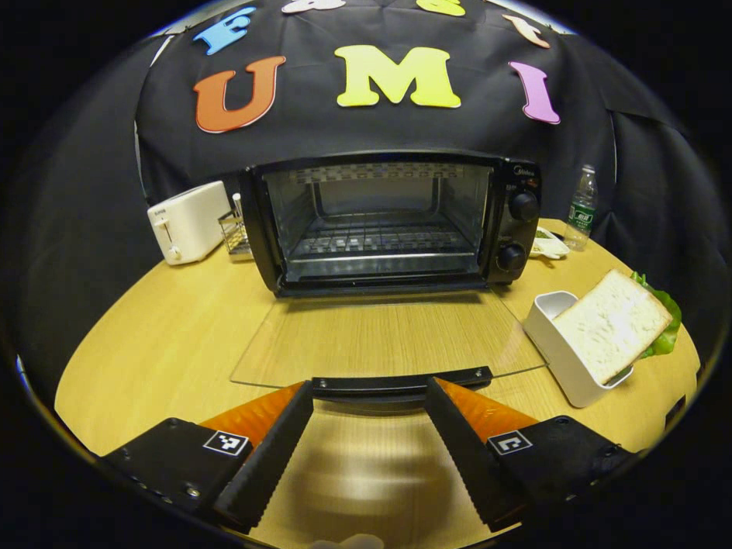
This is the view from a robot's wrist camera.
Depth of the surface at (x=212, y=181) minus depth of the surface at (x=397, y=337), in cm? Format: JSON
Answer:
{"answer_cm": 28.5}
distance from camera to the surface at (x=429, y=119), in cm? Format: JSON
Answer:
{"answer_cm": 47.8}
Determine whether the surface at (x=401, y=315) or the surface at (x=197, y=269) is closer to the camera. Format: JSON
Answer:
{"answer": "surface at (x=401, y=315)"}
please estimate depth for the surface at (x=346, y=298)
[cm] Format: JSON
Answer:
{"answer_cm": 31.2}
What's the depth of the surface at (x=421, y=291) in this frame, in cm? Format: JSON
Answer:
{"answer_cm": 28.5}
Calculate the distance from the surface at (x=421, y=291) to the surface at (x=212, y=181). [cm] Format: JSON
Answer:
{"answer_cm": 62.4}
